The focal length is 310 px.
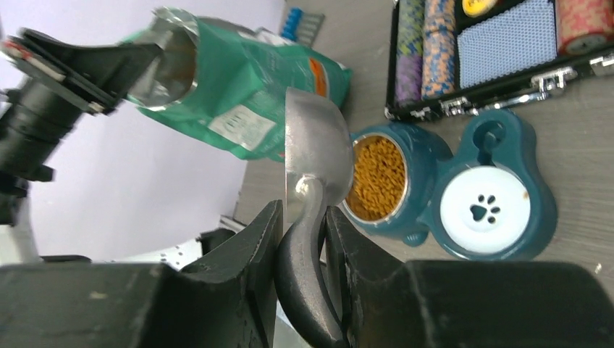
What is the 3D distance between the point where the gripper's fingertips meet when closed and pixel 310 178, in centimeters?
1.8

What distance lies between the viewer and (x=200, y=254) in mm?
570

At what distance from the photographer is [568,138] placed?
0.301 m

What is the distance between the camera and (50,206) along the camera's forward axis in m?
0.698

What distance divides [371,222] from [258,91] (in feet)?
0.688

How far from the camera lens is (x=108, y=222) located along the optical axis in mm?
767

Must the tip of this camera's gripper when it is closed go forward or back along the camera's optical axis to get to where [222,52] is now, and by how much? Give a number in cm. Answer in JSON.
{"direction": "forward", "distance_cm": 16.2}

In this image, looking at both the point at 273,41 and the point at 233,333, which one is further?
the point at 273,41

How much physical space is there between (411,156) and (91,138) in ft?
2.416

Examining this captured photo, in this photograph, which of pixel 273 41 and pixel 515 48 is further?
pixel 273 41

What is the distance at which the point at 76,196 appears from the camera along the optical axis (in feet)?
2.377

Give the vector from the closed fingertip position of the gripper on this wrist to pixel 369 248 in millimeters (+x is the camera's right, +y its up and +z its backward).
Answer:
(21, -4, 58)

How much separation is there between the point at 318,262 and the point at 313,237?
1.1 centimetres

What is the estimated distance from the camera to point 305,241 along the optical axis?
0.365 ft

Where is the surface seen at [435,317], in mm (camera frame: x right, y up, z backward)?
(13, -15, -32)

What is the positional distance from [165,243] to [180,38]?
67.2 cm

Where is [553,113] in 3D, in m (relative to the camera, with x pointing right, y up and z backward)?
(0.249, 0.063, -0.315)

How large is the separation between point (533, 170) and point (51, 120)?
49.8 cm

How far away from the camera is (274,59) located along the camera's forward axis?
1.302ft

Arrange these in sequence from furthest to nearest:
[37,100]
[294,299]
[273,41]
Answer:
[273,41], [37,100], [294,299]

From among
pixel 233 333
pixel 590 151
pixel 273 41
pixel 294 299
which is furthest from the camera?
pixel 273 41

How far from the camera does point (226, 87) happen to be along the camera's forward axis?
326mm

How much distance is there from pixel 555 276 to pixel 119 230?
0.912m

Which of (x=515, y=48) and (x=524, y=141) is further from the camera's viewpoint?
(x=515, y=48)

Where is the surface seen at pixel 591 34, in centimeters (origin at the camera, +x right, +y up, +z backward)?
(24.7, 12.2, -27.1)

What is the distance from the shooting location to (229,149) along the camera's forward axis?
41.6cm

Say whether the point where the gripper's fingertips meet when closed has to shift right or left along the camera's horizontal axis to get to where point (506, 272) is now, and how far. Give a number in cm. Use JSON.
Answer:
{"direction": "right", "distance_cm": 2.4}
